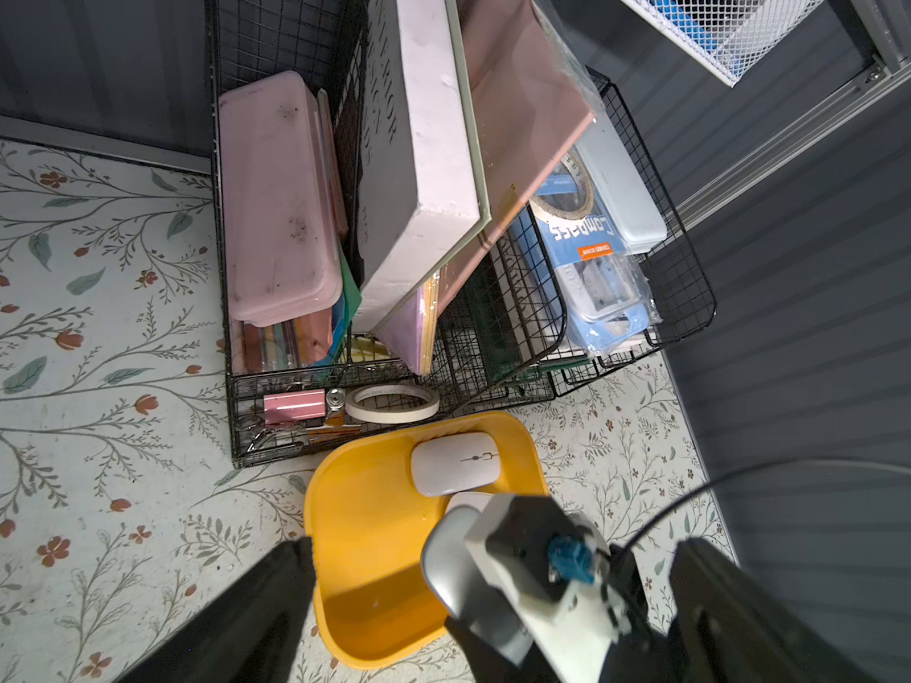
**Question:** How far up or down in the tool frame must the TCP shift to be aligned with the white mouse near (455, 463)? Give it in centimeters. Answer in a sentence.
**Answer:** Go 21.0 centimeters down.

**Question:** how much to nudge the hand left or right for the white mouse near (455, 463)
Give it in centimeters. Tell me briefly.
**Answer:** Roughly 3.3 centimeters left.

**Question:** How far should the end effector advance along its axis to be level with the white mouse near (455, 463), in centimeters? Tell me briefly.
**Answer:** Estimated 25.1 centimeters.

